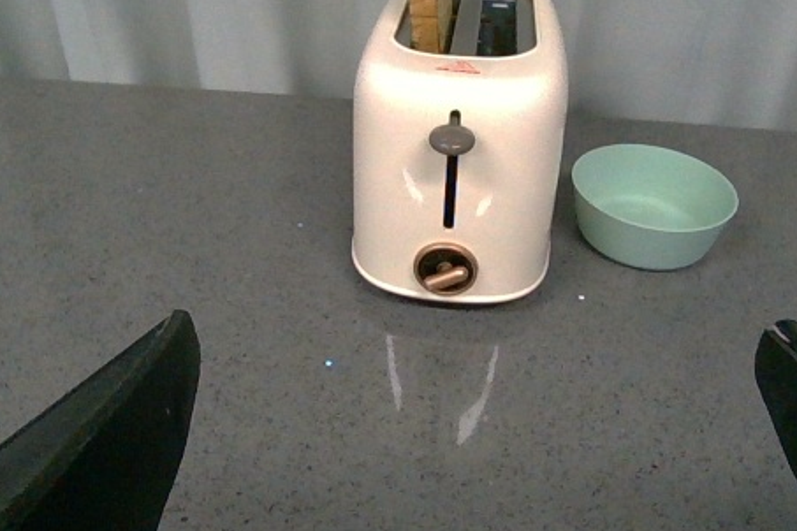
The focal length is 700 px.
Could you check if the mint-green bowl at (653, 208) is to the left or right of the toaster in this image? Right
is the mint-green bowl at (653, 208) narrow enough for a gripper opening of 9.8 inches? Reply YES or NO. YES
To be at the mint-green bowl at (653, 208), must the toaster go farther from the camera or closer to it? Farther
